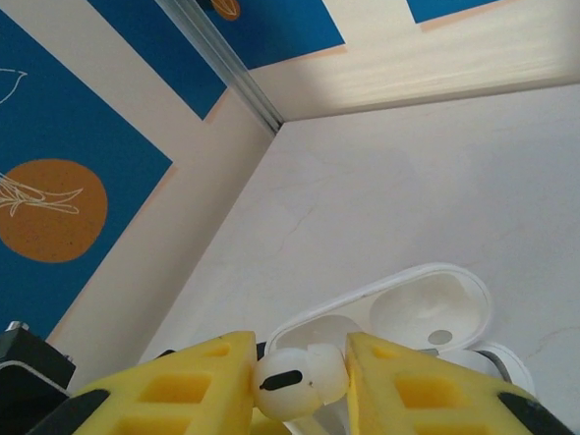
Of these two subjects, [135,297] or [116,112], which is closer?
[116,112]

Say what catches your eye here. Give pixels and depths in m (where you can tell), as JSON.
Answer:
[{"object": "white earbud", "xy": [288, 378], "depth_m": 0.077}, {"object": "open charging case", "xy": [415, 305]}]

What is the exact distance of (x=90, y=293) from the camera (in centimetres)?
64.7

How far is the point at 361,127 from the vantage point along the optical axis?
2.263 feet

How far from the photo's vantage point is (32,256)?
1.917 feet

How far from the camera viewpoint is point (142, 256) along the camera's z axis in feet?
2.318

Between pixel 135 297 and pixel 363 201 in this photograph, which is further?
pixel 135 297

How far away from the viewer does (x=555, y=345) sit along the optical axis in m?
0.339

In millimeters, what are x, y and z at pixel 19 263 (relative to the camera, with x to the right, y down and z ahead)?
(-400, 68, 572)

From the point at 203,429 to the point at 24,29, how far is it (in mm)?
693

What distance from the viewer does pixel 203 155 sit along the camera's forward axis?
0.784m

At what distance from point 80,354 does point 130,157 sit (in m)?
0.342

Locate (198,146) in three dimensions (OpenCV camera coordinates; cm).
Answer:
(-18.4, -14.2, 77.5)

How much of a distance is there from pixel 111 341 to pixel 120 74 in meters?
0.462

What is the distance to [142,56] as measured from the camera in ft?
2.230

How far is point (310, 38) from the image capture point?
2.158ft

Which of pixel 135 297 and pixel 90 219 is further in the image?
pixel 135 297

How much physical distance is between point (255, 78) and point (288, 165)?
217 millimetres
